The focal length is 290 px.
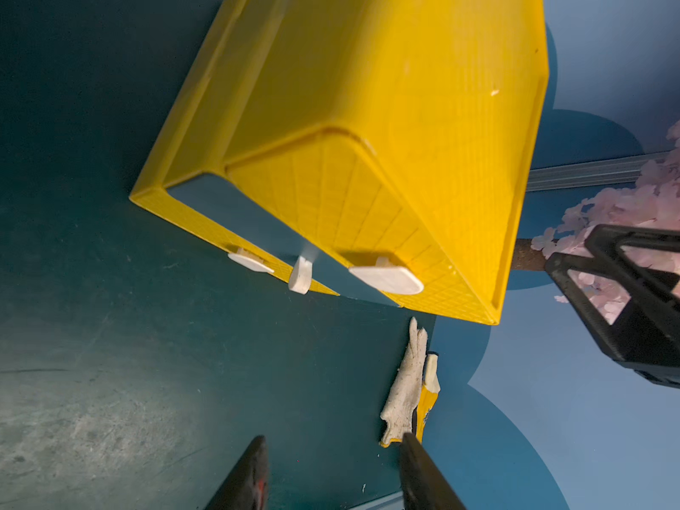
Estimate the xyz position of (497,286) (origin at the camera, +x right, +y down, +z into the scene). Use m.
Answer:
(0.101, 0.020, 0.186)

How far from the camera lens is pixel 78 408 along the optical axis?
0.20 m

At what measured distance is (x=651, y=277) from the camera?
151 mm

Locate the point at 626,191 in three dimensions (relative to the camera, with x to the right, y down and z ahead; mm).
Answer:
(373, -77, 383)

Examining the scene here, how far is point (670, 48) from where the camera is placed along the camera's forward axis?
400 millimetres

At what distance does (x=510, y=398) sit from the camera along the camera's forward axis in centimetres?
57.5

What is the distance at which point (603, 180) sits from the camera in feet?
1.93

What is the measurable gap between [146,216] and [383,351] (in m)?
0.41

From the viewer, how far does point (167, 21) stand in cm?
23.5

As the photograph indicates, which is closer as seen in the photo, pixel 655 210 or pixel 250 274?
pixel 250 274

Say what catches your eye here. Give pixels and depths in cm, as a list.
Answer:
- rounded white tab handle (387, 279): 14.3 cm

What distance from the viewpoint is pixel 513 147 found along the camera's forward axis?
18.8 centimetres

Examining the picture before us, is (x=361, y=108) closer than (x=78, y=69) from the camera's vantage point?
Yes

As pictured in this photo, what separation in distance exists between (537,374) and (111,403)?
67.7 cm

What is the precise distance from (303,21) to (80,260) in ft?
0.69

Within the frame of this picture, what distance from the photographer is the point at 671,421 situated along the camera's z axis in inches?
17.65

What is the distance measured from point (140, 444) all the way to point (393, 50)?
12.37 inches
